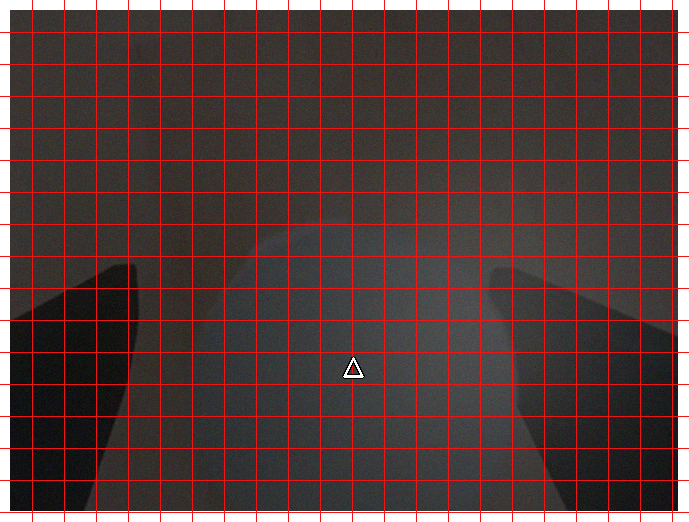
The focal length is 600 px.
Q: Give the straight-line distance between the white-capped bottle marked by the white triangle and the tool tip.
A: 2.8 centimetres
